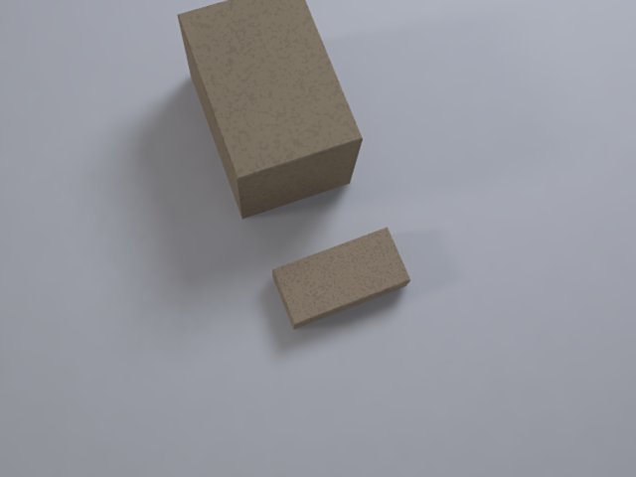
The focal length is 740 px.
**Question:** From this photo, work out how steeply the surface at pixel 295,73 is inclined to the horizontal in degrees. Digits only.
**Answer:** 0

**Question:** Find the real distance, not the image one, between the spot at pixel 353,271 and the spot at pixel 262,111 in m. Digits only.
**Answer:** 0.118

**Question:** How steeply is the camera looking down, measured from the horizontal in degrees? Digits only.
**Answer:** 74

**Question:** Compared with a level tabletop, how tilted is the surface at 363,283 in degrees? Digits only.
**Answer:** 0

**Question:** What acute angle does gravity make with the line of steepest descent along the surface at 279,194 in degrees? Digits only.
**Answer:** 0

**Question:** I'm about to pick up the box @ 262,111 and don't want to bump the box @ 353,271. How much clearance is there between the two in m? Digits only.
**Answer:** 0.043

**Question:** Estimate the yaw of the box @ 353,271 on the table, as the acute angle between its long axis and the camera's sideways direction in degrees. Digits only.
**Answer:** 22

